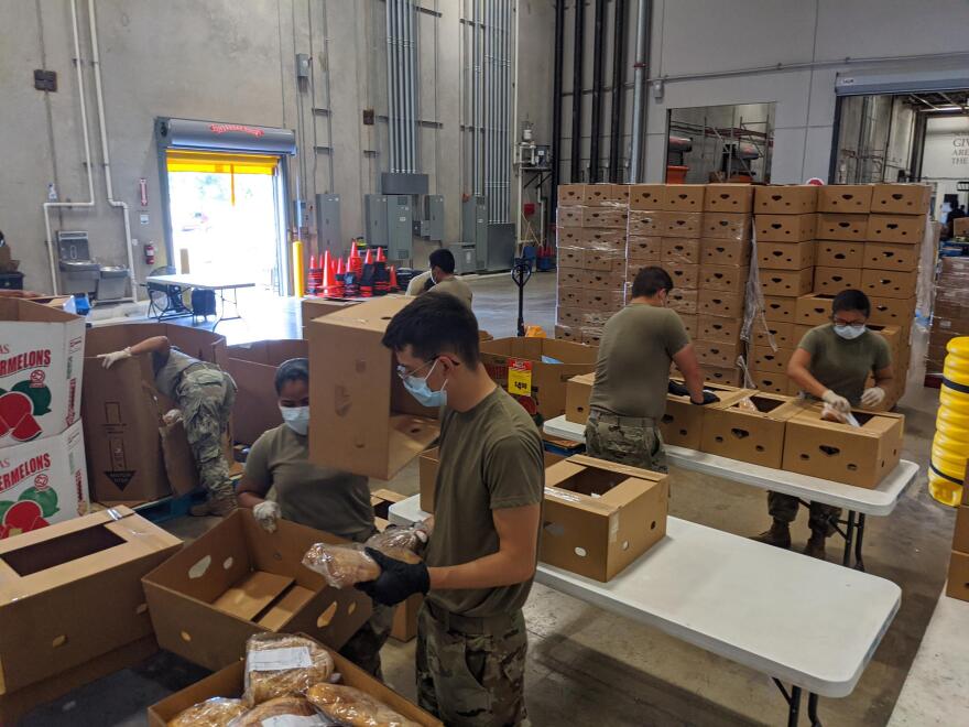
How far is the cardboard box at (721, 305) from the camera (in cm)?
640.8
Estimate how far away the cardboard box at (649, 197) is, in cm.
667.2
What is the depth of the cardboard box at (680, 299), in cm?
658.6
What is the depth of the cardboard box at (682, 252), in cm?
652.0
